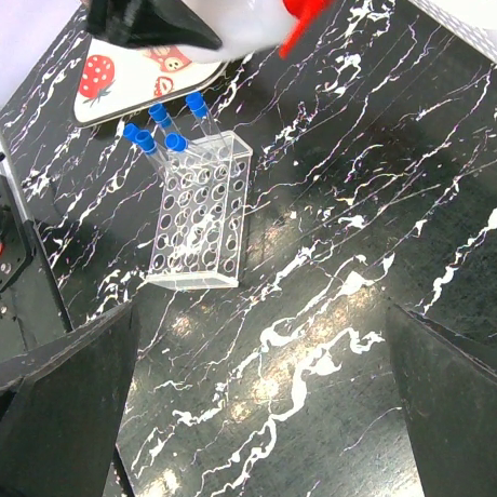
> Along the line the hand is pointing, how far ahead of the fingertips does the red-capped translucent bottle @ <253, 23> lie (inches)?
The red-capped translucent bottle @ <253, 23> is 9.1 in ahead.
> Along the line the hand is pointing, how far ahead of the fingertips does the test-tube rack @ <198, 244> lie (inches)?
The test-tube rack @ <198, 244> is 7.1 in ahead.
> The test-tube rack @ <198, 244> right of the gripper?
No
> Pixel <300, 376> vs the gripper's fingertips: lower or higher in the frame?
In the frame, pixel <300, 376> appears lower than the gripper's fingertips.
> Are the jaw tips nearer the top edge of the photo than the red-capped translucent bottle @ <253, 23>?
No.
